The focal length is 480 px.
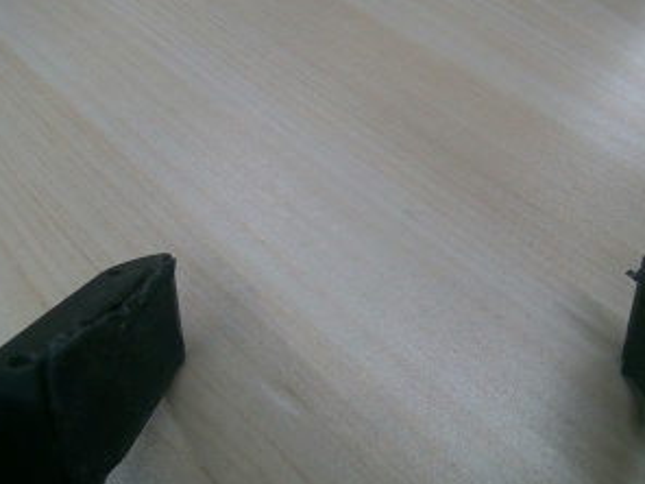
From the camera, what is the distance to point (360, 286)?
10.7cm

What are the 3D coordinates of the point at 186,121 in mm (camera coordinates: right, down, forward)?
(-37, -33, 132)

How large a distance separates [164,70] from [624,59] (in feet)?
0.442

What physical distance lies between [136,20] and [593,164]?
141 millimetres

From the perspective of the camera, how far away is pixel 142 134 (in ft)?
0.428

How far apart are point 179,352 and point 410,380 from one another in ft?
0.158

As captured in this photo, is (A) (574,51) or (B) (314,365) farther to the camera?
(A) (574,51)

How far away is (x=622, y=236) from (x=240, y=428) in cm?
9.6

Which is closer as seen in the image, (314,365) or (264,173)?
(314,365)

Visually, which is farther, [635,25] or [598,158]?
[635,25]

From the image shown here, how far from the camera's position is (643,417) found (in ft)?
0.296

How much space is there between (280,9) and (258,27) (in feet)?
0.033

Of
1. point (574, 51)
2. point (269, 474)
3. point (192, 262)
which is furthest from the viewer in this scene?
point (574, 51)

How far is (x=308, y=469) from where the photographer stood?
0.300 feet

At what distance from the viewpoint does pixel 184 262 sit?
0.113m

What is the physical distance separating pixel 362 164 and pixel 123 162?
6.2cm

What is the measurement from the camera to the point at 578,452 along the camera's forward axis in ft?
0.291

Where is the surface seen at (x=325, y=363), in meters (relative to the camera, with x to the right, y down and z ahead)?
(0.001, 0.025, 0.100)

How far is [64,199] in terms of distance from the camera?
4.84 inches

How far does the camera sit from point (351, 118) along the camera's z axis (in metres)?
0.128

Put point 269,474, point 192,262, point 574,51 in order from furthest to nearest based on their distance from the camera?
point 574,51 > point 192,262 > point 269,474

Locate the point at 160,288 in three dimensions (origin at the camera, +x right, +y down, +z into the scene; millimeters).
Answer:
(-26, 8, 80)

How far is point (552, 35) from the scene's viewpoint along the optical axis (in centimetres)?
13.8
